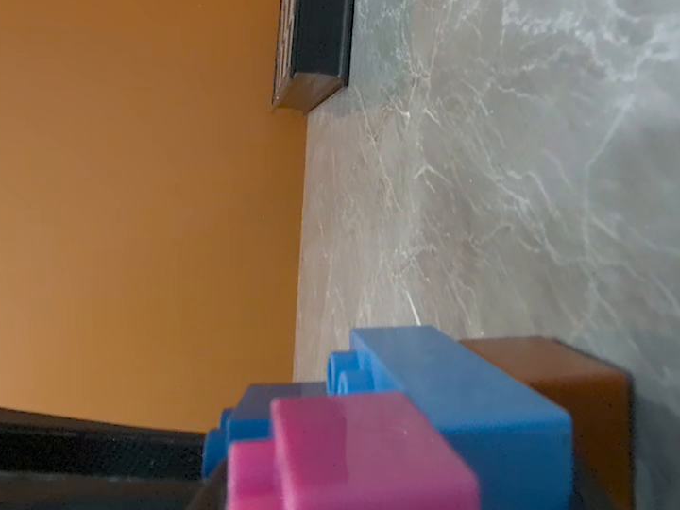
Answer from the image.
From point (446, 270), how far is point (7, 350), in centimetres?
61.6 centimetres

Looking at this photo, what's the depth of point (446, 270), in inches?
8.0 inches

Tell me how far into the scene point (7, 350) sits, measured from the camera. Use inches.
27.5 inches

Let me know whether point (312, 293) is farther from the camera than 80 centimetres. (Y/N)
N

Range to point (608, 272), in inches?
4.4 inches

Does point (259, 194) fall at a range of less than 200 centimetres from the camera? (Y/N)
Y

